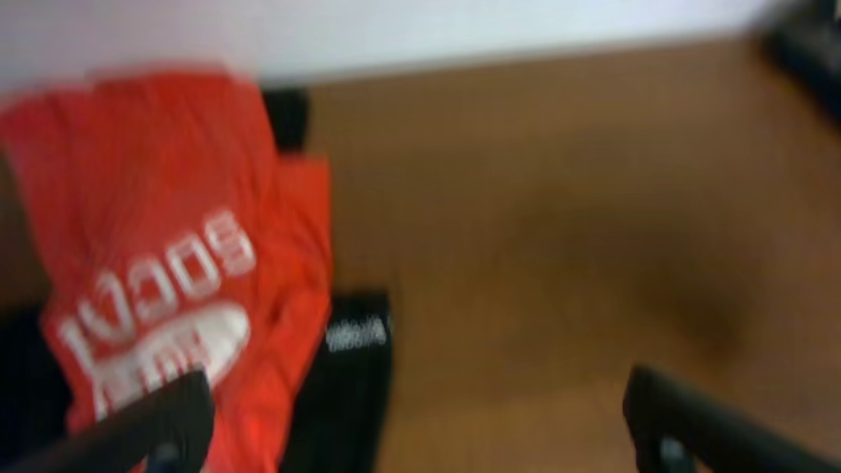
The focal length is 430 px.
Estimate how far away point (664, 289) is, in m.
0.378
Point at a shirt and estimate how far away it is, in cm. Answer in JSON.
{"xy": [145, 250], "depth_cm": 36.3}
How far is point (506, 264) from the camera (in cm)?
39.3
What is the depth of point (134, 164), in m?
0.424
